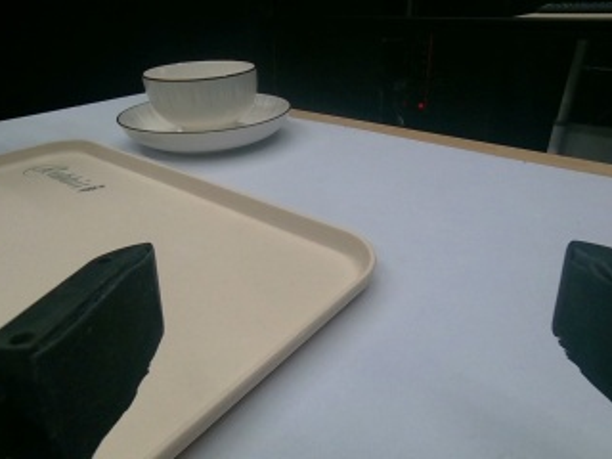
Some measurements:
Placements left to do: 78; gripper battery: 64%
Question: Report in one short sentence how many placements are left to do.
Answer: There are 78 placements left to do.

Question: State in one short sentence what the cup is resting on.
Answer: The cup is resting on a saucer.

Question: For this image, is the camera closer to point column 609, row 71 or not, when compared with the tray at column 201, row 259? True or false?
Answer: false

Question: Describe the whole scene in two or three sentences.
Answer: A beige tray with dark script lettering lies on a pale tabletop, with a white dark-rimmed cup and saucer behind it. Two dark gripper fingers reach in from the left and right edges. The background is mostly dark, with a small red light visible.

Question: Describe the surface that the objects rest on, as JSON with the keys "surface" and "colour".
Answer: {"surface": "flat tabletop", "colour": "white"}

